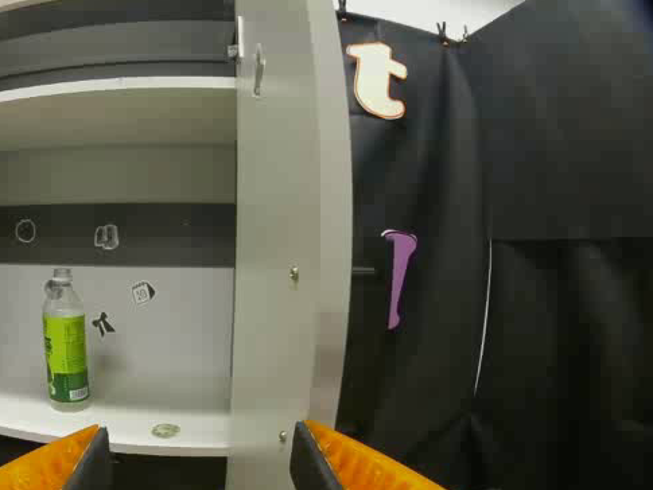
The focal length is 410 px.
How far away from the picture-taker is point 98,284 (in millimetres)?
577

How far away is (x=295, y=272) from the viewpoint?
20.4 centimetres

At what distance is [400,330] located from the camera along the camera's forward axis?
101.4 centimetres

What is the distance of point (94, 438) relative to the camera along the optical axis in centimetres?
11.2

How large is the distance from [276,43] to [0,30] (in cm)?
49.0

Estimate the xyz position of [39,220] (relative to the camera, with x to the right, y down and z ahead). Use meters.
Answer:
(-0.456, -0.060, 0.544)

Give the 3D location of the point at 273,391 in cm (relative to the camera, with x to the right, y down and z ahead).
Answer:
(-2.8, 9.9, 23.0)

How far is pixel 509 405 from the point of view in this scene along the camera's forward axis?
93.7 cm

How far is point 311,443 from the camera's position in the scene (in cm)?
12.4

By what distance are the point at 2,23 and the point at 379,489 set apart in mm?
690

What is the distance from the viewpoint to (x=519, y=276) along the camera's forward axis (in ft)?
3.192

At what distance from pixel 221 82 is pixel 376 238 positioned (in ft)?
2.140

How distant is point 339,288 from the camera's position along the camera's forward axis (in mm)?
176

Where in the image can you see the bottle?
(65, 339)

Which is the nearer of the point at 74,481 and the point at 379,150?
the point at 74,481

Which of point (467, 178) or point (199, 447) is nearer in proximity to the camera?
point (199, 447)

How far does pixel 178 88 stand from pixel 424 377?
3.211 feet

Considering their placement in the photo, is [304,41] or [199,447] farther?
[199,447]
